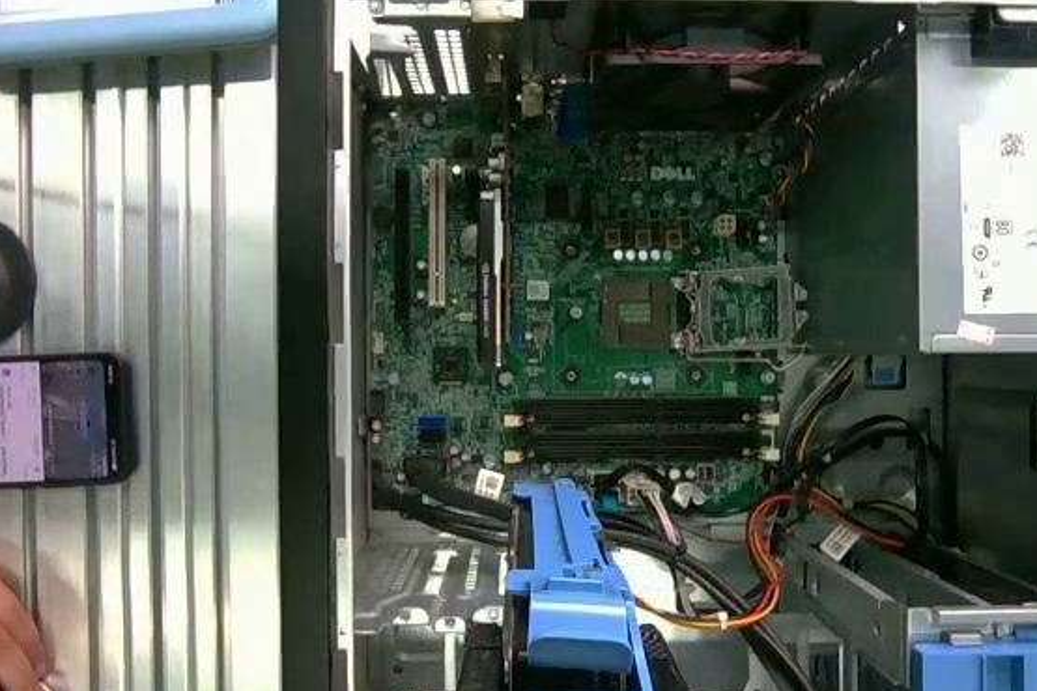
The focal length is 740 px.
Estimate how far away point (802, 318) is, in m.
0.42
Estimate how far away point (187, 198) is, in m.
0.46
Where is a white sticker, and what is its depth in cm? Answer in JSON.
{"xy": [1015, 225], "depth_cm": 30.3}
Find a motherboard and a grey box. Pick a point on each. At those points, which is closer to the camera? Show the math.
Motherboard: pixel (559, 307), depth ≈ 44.3 cm
Grey box: pixel (972, 77), depth ≈ 30.4 cm
Compare the depths: 30.4 < 44.3
Answer: grey box
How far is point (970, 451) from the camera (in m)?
0.43
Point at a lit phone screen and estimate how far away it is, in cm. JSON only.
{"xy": [19, 421], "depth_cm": 44.1}
